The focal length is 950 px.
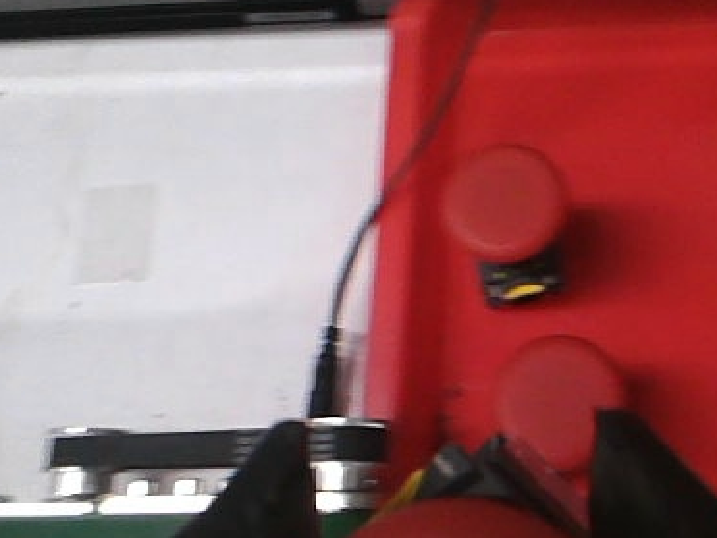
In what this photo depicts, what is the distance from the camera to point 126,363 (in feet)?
1.22

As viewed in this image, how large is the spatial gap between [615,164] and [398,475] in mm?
143

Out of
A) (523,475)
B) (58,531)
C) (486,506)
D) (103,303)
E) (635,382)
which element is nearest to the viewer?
(486,506)

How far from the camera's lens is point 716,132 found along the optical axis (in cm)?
34.3

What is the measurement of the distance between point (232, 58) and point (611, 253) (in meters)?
0.18

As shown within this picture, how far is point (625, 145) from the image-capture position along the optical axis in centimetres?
34.9

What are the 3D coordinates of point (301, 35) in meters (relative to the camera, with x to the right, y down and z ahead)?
(-0.024, -0.097, 0.396)

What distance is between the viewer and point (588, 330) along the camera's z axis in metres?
0.33

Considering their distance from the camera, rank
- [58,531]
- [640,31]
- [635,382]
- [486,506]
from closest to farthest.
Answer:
1. [486,506]
2. [58,531]
3. [635,382]
4. [640,31]

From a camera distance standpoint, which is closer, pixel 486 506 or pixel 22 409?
pixel 486 506

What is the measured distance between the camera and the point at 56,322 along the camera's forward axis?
382 mm

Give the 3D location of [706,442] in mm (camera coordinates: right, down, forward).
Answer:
(118, 59, 317)

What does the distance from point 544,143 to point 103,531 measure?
201 mm

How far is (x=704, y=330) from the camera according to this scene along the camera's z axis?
32.6 cm

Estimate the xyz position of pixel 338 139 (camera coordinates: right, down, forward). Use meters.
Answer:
(-0.008, -0.052, 0.380)

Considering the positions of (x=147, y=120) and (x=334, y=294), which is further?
(x=147, y=120)

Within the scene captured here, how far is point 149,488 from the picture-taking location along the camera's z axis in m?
0.29

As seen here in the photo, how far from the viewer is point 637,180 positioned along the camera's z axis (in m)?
0.34

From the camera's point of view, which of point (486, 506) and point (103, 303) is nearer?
point (486, 506)

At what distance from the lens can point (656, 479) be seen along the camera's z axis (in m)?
0.09

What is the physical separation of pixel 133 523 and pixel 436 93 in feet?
0.58

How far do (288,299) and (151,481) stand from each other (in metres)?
0.09

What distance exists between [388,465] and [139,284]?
144mm
